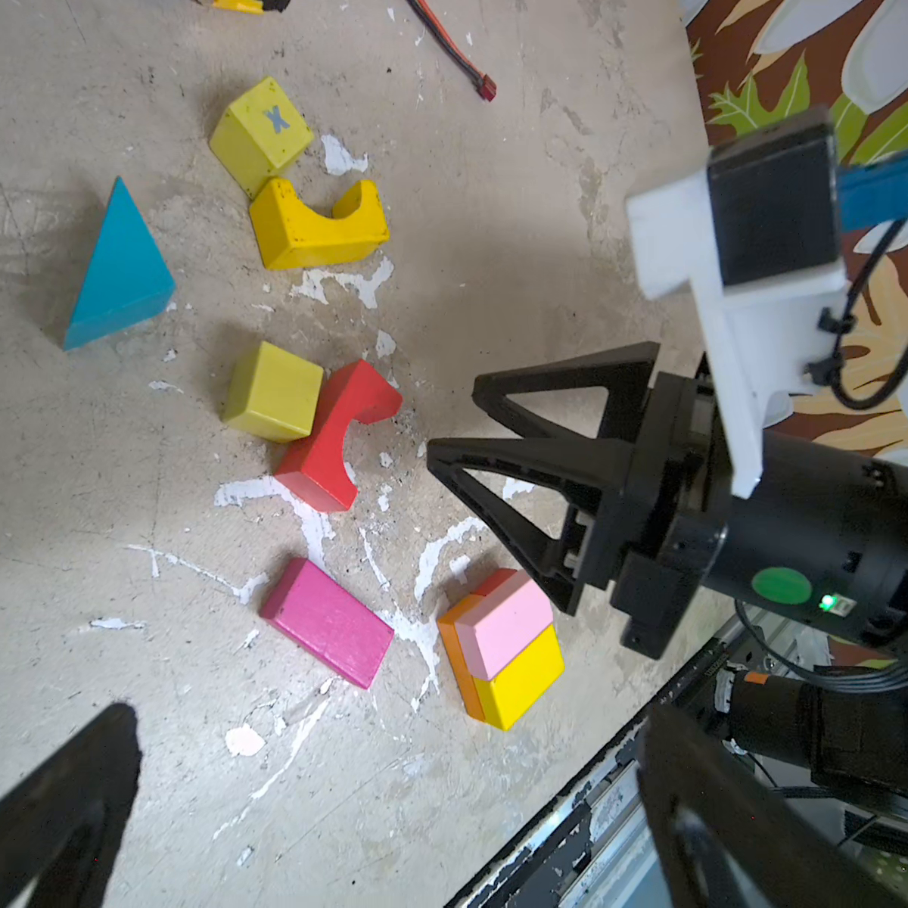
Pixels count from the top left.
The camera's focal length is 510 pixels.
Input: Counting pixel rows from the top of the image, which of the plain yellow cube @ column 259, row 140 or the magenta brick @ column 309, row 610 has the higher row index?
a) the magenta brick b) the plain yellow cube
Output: a
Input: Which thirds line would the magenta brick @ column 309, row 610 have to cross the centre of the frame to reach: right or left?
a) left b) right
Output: b
